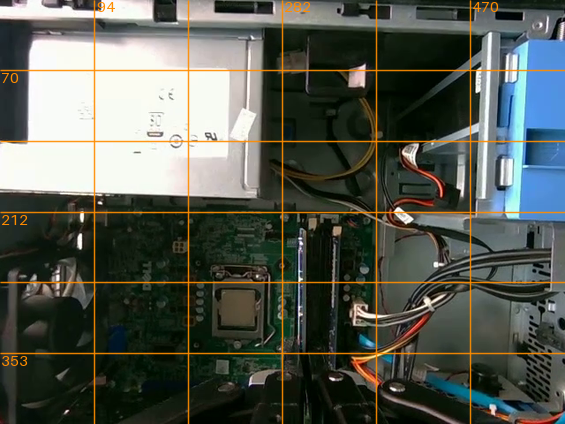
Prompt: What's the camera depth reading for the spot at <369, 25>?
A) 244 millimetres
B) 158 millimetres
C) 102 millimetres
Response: B) 158 millimetres

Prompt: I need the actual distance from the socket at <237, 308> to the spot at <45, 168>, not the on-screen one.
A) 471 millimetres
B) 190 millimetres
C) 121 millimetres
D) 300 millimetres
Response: B) 190 millimetres

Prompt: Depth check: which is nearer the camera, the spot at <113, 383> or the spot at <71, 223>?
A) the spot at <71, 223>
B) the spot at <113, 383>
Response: A) the spot at <71, 223>

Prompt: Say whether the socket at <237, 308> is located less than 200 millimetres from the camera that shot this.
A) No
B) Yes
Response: A) No

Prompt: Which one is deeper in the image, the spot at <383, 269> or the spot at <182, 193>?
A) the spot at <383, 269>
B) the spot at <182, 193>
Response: A) the spot at <383, 269>

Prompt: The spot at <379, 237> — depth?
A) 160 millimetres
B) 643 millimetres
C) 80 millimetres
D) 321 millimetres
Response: D) 321 millimetres

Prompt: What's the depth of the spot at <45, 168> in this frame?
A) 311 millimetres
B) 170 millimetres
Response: B) 170 millimetres

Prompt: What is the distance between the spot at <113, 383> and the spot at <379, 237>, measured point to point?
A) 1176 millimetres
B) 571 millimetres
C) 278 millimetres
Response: C) 278 millimetres

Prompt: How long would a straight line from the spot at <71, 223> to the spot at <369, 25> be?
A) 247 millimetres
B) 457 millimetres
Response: A) 247 millimetres

